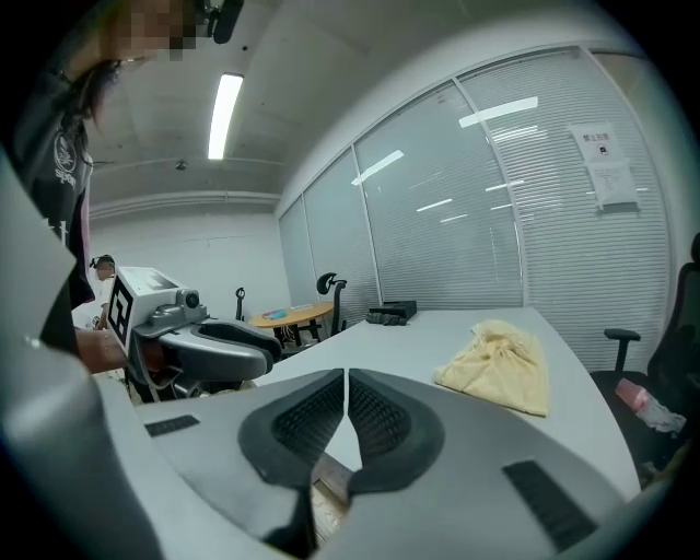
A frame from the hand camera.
- What is the depth value of point (312, 255)?
- 7.0 feet
- What's the depth to point (228, 372)?
- 0.3 feet
- how far away is point (226, 247) from the camera in this shot
- 7.7 feet
- Estimate the distance that separates point (345, 301) and point (395, 205).
- 3.6 feet
- Say which is more distant from the camera: point (345, 301) or point (448, 316).
- point (345, 301)
- depth of point (283, 230)
- 8.8 feet
- how far away is point (395, 205) from the camera in this shot
- 3.9 feet
